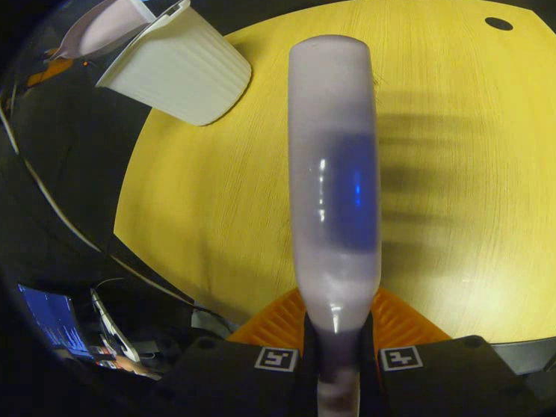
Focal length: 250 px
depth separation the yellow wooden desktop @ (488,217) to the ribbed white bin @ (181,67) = 105 millimetres
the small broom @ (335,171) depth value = 89 millimetres
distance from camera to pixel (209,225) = 395 millimetres
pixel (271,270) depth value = 317 millimetres
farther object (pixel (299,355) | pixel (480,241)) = Pixel (480,241)
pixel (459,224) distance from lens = 190 millimetres
